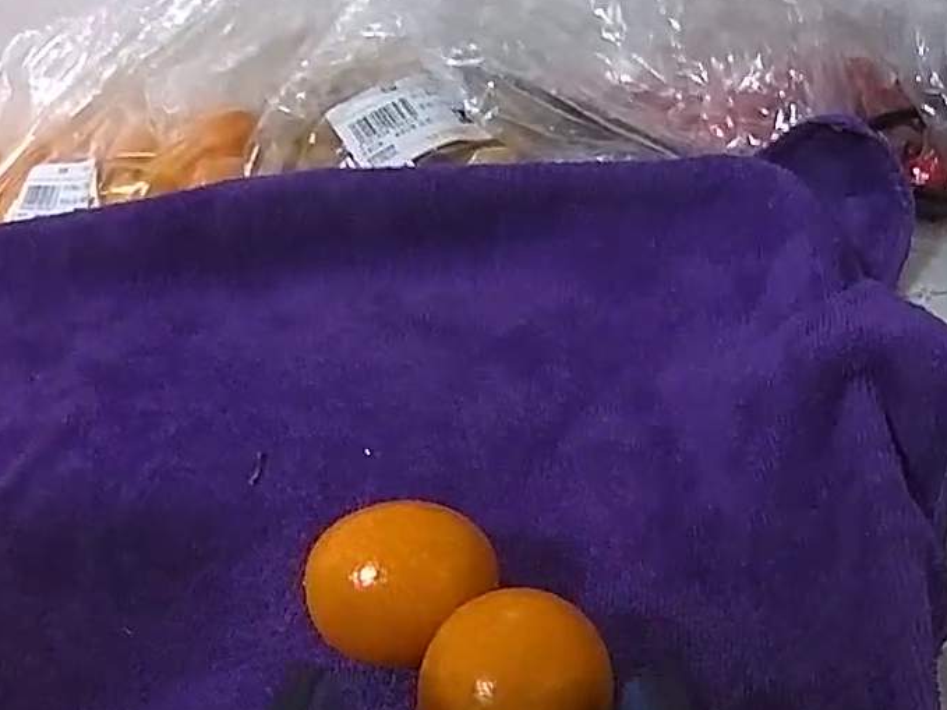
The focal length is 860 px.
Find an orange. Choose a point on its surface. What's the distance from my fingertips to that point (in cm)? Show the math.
Where the fingertips would meet: pixel (486, 704), depth ≈ 12.9 cm
Orange: pixel (389, 576), depth ≈ 15.1 cm
Ahead = object depth - fingertip depth = 15.1 - 12.9 = 2.2 cm
Right of the fingertips ≈ -1.7 cm
Down from the fingertips ≈ -1.7 cm
Distance = sqrt(ahead^2 + right^2 + down^2) = sqrt(2.2^2 + (-1.7)^2 + (-1.7)^2) = 3.3 cm
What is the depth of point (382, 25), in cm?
30.0
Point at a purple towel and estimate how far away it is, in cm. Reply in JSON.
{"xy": [87, 437], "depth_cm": 23.4}
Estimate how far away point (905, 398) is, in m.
0.154
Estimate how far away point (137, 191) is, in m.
0.306
